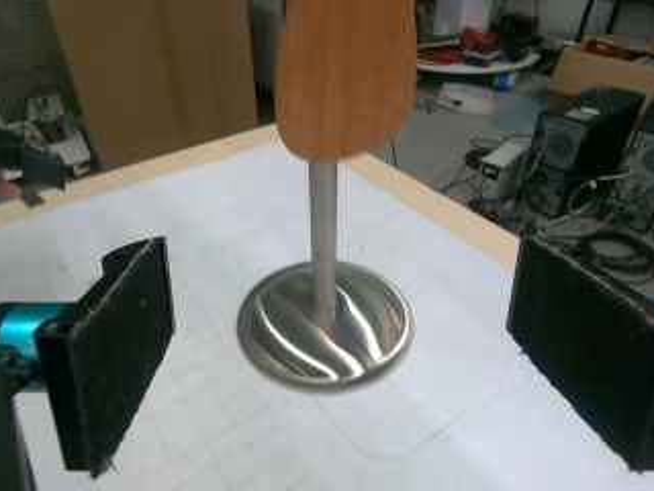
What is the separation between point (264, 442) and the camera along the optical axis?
0.293m

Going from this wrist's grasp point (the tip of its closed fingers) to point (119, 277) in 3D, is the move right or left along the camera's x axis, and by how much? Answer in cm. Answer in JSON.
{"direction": "left", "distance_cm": 3.7}

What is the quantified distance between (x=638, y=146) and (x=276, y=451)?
1.599 m

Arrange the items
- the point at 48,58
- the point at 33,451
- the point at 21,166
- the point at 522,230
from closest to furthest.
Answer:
1. the point at 33,451
2. the point at 21,166
3. the point at 522,230
4. the point at 48,58

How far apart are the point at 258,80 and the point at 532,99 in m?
1.633

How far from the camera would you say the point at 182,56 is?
189.2cm

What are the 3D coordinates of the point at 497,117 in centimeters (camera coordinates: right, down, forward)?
(91.9, -69.4, 247.8)

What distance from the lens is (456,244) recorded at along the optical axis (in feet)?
1.526

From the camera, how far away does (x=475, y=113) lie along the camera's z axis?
2520mm

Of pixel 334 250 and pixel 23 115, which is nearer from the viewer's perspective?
pixel 334 250

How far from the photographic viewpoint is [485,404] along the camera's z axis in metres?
0.317

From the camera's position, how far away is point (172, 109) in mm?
1984

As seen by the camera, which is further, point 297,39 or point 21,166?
point 21,166

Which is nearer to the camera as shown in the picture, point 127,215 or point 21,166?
point 21,166

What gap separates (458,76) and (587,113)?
60.66 inches

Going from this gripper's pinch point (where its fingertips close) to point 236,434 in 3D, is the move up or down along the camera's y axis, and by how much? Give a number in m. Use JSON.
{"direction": "down", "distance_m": 0.121}

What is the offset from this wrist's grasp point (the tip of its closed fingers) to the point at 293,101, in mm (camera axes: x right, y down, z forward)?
(-16, -76, 95)

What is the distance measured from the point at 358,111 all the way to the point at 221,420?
0.741 feet

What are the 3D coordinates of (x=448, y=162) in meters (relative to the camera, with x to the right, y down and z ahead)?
(0.546, -0.376, 2.057)

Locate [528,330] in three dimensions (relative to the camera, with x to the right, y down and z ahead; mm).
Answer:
(44, 19, 100)

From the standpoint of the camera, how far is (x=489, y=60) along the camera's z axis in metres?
2.753

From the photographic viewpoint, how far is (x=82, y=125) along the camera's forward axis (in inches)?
90.02

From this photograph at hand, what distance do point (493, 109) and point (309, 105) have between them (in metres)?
2.630

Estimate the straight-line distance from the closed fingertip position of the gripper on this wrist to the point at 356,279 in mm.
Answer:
305

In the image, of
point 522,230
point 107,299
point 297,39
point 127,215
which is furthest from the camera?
point 522,230

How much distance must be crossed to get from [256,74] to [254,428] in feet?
8.802

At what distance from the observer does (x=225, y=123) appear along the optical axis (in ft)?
7.140
